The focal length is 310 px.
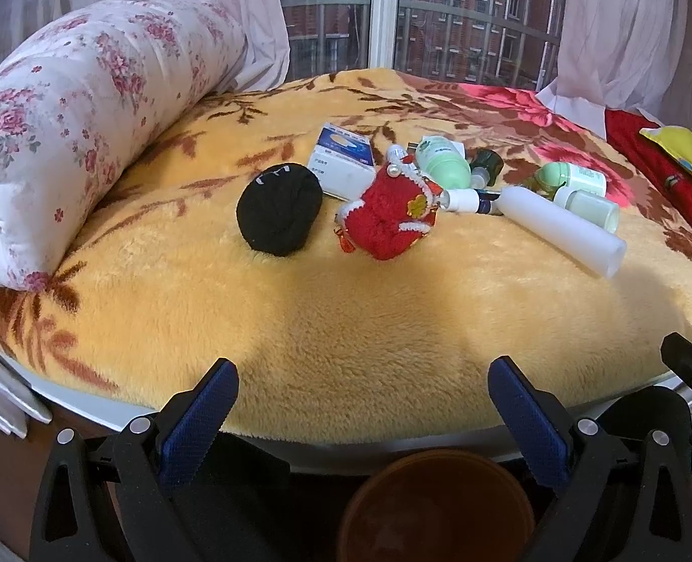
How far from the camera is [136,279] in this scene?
0.536 ft

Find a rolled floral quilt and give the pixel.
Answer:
[75,116]

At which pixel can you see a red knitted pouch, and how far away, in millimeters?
[390,217], 176 millimeters

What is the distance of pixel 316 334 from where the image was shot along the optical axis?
156 millimetres

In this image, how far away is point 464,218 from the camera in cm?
22.5

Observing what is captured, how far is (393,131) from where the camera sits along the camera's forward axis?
376mm

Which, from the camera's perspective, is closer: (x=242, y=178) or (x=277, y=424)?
(x=277, y=424)

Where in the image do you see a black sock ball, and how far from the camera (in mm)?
(280, 215), 171 mm

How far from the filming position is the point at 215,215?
223 millimetres

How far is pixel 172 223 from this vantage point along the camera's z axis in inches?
8.42

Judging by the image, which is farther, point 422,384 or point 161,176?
point 161,176

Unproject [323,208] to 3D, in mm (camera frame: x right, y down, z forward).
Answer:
(-17, -55, 230)

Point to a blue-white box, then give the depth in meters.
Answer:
(344, 159), 0.219 meters

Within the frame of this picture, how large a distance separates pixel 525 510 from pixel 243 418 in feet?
1.16

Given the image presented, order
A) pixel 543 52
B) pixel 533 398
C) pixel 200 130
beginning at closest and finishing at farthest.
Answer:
1. pixel 533 398
2. pixel 200 130
3. pixel 543 52

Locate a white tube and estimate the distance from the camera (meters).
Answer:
(561, 224), 0.176 meters

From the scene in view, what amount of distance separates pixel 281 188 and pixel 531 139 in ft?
1.56

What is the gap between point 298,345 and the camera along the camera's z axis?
15.3 cm

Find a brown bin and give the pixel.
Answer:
[435, 524]

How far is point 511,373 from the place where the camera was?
0.295 ft

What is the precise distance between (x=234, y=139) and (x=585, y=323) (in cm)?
40.8

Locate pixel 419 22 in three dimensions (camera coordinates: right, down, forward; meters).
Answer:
(0.176, -0.656, 0.567)

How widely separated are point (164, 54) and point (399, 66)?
611 mm
